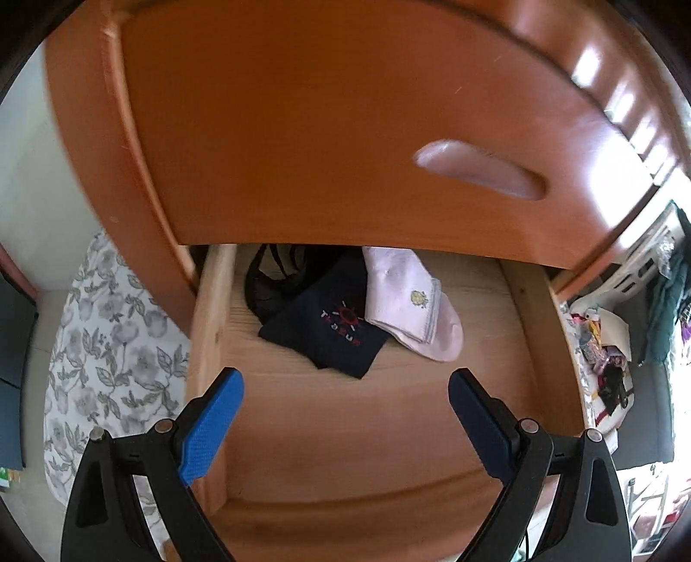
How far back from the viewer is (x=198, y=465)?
6.1cm

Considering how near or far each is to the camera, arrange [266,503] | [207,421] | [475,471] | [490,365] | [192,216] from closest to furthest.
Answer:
[207,421]
[192,216]
[266,503]
[475,471]
[490,365]

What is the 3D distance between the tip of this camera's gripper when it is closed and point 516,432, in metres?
0.088

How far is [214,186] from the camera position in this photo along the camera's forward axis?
0.383 feet

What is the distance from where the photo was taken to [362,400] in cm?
22.1

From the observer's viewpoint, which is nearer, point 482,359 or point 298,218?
point 298,218

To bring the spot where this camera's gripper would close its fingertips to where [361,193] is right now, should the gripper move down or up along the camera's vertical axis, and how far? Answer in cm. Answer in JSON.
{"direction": "up", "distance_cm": 8.9}

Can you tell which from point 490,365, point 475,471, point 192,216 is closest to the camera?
point 192,216

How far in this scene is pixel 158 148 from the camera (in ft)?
0.289

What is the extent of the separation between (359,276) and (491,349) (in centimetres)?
17.6

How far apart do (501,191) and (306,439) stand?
232 millimetres

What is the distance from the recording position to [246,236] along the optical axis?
15.2cm

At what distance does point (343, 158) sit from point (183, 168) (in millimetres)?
80

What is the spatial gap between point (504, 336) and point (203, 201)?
1.082 ft

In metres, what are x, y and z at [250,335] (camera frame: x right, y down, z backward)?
(-0.086, 0.036, -0.230)

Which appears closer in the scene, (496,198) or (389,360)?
(496,198)

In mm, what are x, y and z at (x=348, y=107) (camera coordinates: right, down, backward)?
(2, -78, -89)

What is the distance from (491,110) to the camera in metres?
0.086

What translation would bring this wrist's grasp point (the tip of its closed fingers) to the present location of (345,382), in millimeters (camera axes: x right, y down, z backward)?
(1, 41, -95)

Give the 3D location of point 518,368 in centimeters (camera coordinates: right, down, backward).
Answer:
(20.9, 8.7, -26.1)

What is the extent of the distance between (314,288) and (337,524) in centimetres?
20.2

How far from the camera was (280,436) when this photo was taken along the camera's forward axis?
19.4 centimetres

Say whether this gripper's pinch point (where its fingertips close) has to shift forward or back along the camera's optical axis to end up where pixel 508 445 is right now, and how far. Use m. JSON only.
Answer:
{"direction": "back", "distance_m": 0.072}

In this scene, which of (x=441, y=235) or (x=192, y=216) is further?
(x=441, y=235)

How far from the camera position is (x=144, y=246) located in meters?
0.133

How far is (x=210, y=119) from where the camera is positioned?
0.084 m

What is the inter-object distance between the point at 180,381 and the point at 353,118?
0.419m
